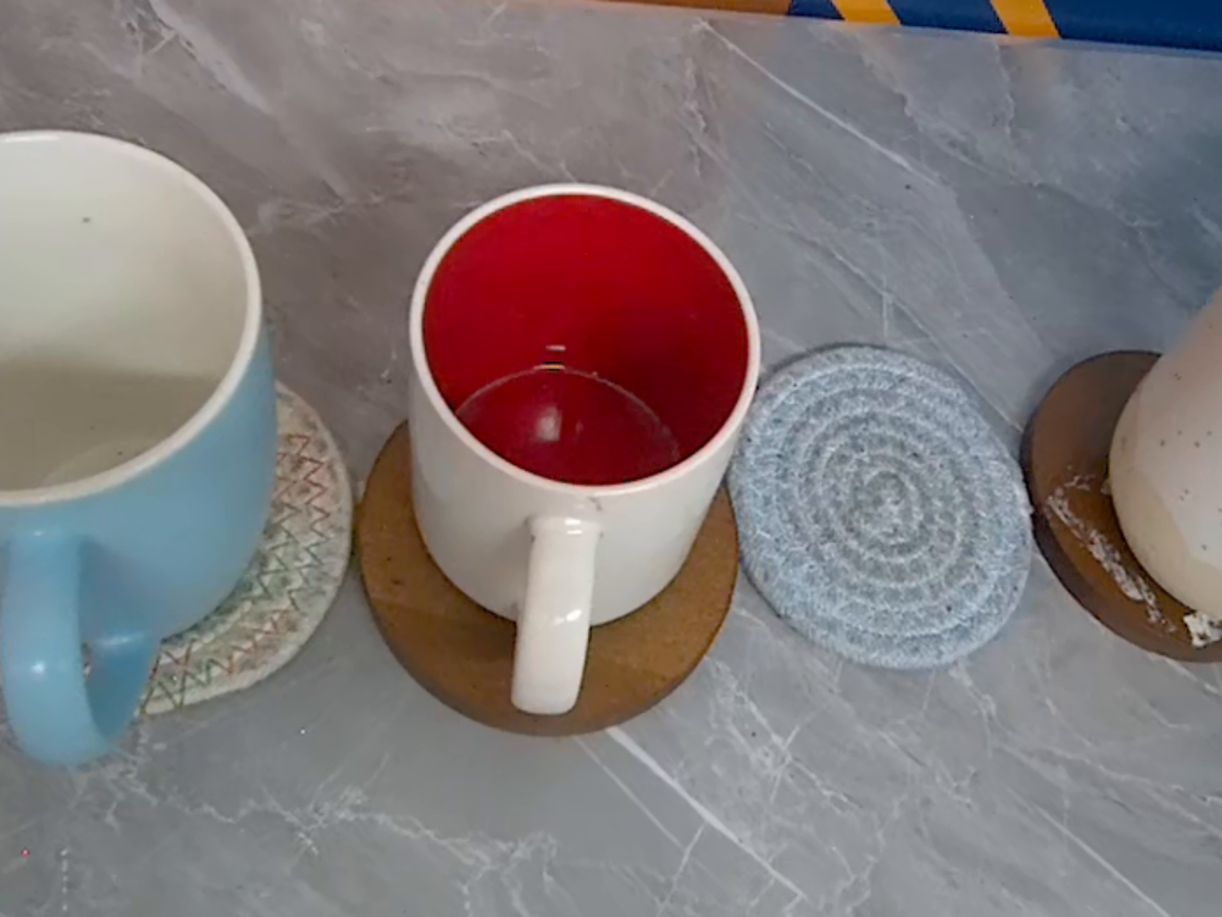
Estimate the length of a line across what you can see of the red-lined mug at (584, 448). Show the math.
True size: about 11.6 cm
Opposite edges: (584, 185), (584, 664)
Size in the image = 664 - 185 = 479 px
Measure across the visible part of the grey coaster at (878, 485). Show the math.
True size: about 10.7 cm
Opposite edges: (879, 348), (879, 664)
Size in the image = 664 - 348 = 316 px
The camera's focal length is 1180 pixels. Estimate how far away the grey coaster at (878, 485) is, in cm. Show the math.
Depth = focal length * true size / size in the image = 1180 * 10.7 / 316 = 40.0 cm
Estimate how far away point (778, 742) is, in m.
0.343
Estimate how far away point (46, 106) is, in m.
0.388
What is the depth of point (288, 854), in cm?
29.9
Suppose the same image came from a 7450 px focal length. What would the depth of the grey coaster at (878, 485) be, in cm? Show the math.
Depth = focal length * true size / size in the image = 7450 * 10.7 / 316 = 252.3 cm
